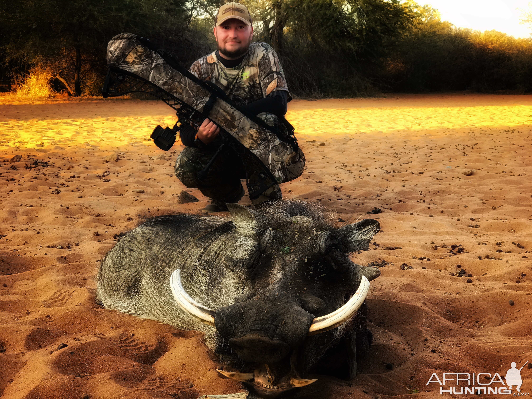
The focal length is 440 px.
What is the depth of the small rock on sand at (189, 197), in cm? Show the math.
Opposite edges: (176, 202), (198, 199)
Physical size ≈ 22.7 cm
Apparent size = √((198 − 176)² + (202 − 199)²) = 22 px
Depth = focal length × physical size / apparent size = 440 × 22.7 / 22 = 454.0 cm
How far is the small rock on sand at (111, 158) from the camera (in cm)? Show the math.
Opposite edges: (104, 159), (119, 158)
Physical size ≈ 21.9 cm
Apparent size = √((119 − 104)² + (159 − 158)²) = 15 px
Depth = focal length × physical size / apparent size = 440 × 21.9 / 15 = 642.4 cm
